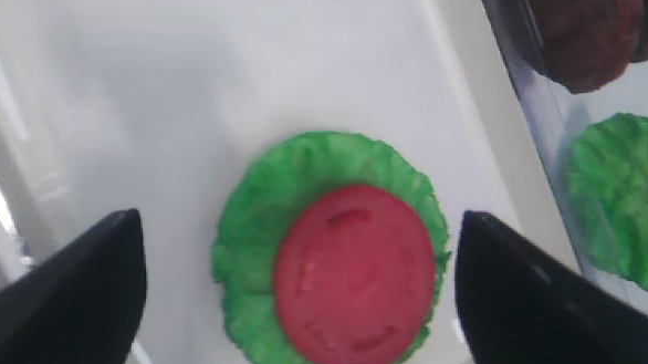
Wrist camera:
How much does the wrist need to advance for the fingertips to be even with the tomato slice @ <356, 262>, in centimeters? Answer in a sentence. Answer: The approach-axis offset between the TCP and the tomato slice @ <356, 262> is 7.5 cm.
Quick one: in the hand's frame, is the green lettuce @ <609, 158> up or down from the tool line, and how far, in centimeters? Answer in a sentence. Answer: The gripper's vertical error to the green lettuce @ <609, 158>, expressed in its own frame, is 7.4 cm down.
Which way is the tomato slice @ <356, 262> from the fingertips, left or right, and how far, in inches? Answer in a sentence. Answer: The left/right gap between the gripper fingers and the tomato slice @ <356, 262> measures 0.9 in right.
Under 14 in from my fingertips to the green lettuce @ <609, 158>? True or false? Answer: true
